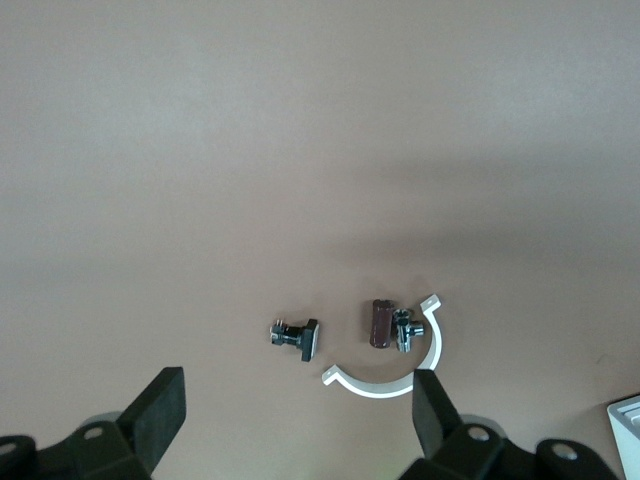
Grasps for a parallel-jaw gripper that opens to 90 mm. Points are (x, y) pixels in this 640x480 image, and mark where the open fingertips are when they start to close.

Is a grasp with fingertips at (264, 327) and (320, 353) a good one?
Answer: Yes

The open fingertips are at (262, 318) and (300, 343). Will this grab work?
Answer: No

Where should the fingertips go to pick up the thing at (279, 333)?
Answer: [[294, 320], [299, 358]]

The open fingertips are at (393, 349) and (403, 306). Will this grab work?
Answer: Yes

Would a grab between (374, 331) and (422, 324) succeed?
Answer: No

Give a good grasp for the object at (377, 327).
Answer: [[365, 312], [415, 342]]

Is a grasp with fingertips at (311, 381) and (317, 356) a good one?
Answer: No

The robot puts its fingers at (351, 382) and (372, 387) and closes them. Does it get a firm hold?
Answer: No

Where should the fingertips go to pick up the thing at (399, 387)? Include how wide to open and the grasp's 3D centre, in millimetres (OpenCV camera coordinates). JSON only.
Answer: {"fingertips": [[357, 398], [364, 370]], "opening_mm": 48, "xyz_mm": [56, 209, 575]}

